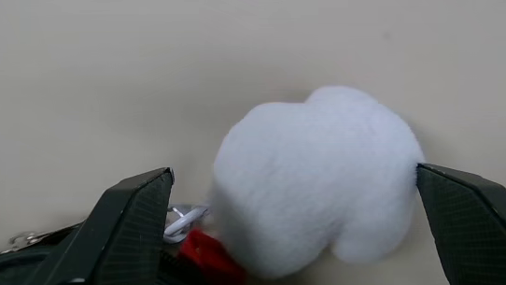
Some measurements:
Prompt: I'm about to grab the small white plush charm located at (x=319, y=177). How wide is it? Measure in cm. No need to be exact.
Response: The small white plush charm located at (x=319, y=177) measures 4 centimetres across.

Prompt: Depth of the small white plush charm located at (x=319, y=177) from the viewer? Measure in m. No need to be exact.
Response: The small white plush charm located at (x=319, y=177) appears at a camera distance of 0.09 metres.

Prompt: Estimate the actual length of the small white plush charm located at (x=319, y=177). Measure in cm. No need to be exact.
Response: Measured along its longest side, the small white plush charm located at (x=319, y=177) is about 6 centimetres.

